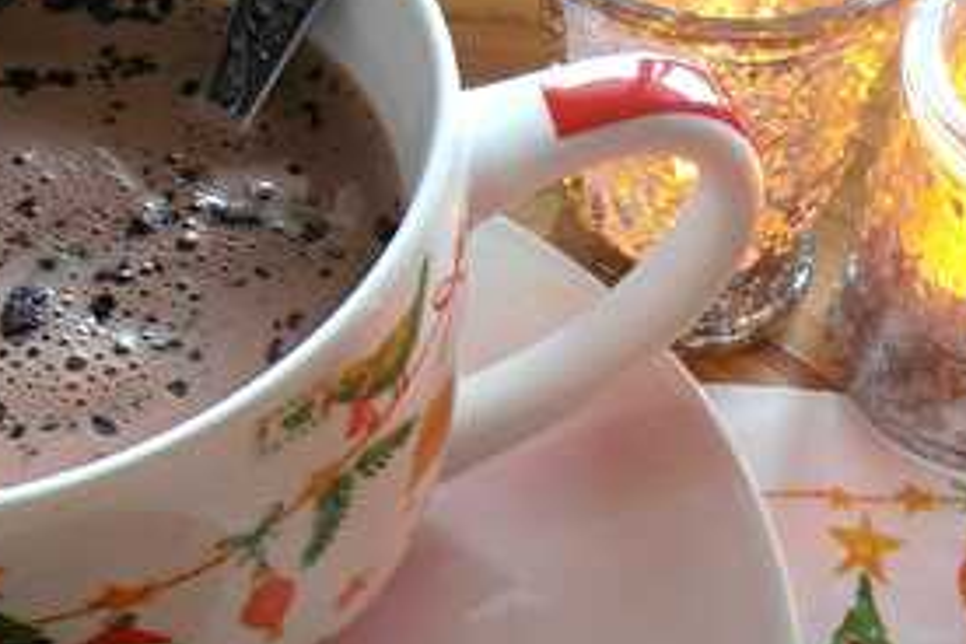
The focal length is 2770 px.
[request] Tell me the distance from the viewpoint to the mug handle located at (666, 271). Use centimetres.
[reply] The mug handle located at (666, 271) sits 30.6 centimeters from the camera.
